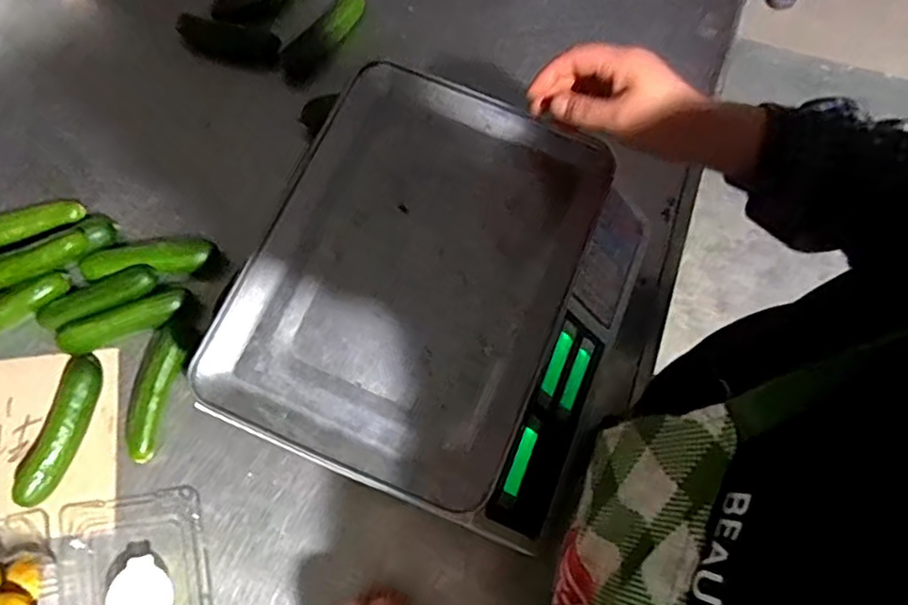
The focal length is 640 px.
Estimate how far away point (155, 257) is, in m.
0.608
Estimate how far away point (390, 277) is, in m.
0.500
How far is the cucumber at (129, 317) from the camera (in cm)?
58.8
